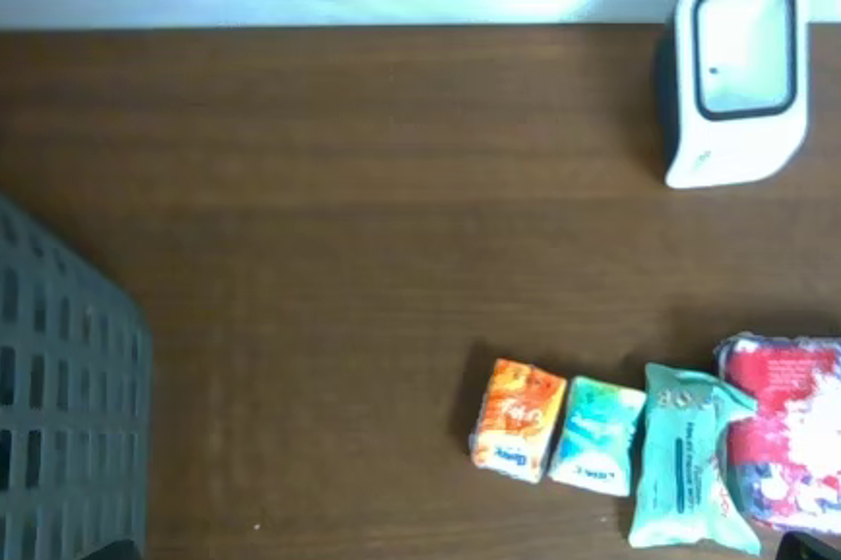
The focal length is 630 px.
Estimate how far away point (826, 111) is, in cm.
50.3
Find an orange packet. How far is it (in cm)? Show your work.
Pixel: (512, 435)
Edge pixels: (502, 472), (534, 366)
Size in the image = √((534 − 502)² + (472 − 366)²) = 111 px
Physical size ≈ 7.6 cm
Distance = focal length × physical size ÷ size in the image = 630 × 7.6 ÷ 111 = 43.1 cm
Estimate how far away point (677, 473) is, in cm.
41.8
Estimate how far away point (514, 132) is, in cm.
49.4
